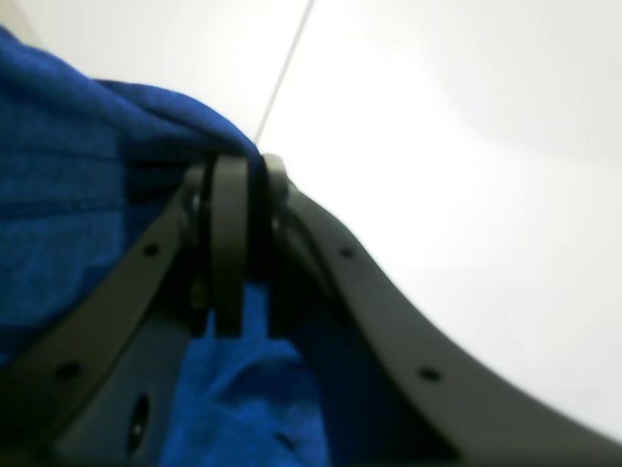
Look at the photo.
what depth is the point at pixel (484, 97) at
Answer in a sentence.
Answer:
The distance between the lens and the point at pixel (484, 97) is 17.7 cm.
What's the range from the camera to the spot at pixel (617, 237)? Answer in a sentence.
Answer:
The camera is separated from the spot at pixel (617, 237) by 20.8 cm.
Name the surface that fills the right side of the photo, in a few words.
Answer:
A plain white surface
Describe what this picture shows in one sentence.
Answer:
Dark gripper fingers are close to or holding a piece of blue fabric, with a plain white surface beside it.
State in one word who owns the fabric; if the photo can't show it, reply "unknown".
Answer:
Unknown
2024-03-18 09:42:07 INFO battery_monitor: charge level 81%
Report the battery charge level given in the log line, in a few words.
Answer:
81%
